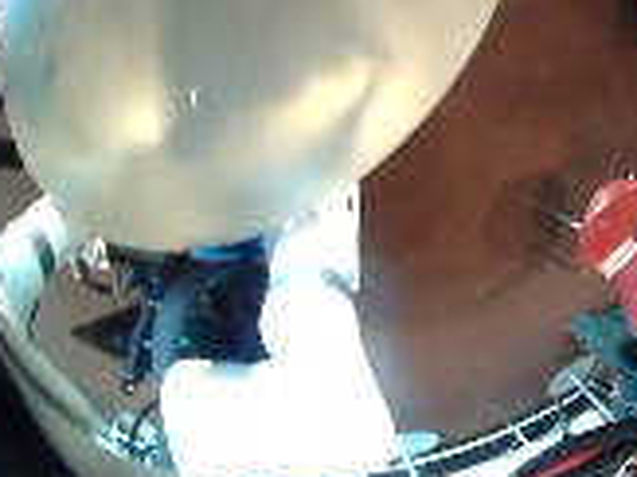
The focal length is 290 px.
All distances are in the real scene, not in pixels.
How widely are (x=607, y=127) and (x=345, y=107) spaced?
1.568m

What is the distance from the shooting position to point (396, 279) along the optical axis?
141.6 centimetres

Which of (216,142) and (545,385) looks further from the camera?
(545,385)

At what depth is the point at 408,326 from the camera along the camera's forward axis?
1592mm

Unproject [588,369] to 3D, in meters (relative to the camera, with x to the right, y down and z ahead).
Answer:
(2.308, 1.596, 2.135)

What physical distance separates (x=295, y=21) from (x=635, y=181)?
1276 millimetres

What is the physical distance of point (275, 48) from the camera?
27.8 cm

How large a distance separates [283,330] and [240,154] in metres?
0.182

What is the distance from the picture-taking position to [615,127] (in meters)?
0.906

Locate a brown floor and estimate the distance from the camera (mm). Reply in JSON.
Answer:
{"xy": [568, 103], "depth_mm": 881}

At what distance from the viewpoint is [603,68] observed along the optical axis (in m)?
0.750

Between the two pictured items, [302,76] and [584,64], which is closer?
[302,76]

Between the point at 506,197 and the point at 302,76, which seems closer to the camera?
the point at 302,76

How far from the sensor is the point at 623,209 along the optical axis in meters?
0.742

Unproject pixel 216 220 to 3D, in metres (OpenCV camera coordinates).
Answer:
(-0.123, -0.015, 0.386)

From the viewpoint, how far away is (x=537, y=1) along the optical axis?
2.182 feet

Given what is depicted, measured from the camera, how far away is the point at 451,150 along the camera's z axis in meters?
1.060

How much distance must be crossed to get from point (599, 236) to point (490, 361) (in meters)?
1.335
